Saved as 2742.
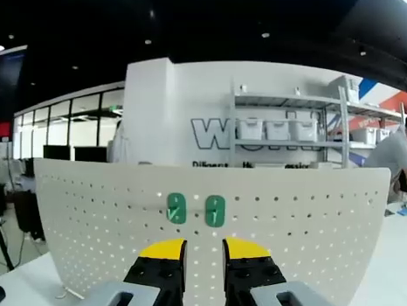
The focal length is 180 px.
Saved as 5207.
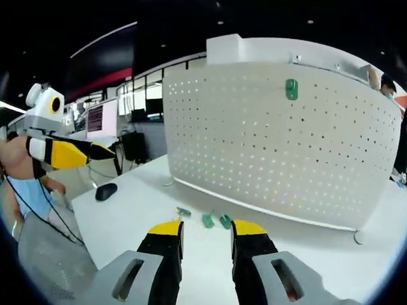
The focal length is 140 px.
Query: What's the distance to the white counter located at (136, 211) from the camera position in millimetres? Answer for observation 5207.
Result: 338 millimeters
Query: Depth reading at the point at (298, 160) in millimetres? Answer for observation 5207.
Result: 248 millimeters
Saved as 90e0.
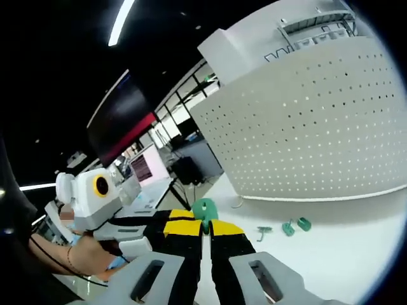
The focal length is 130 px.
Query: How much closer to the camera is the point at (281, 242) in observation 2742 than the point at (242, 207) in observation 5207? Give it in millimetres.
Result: 135 millimeters
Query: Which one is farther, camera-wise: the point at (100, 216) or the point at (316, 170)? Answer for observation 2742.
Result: the point at (100, 216)
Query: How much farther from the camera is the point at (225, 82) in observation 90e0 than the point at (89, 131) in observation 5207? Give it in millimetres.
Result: 1787 millimeters
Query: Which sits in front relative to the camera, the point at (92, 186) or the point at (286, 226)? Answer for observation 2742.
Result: the point at (286, 226)
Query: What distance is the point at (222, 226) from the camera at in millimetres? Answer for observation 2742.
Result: 234 millimeters
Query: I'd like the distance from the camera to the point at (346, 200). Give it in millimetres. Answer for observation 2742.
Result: 205 millimeters
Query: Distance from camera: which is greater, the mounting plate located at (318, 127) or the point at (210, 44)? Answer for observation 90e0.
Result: the point at (210, 44)
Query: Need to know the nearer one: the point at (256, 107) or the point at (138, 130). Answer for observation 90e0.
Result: the point at (256, 107)
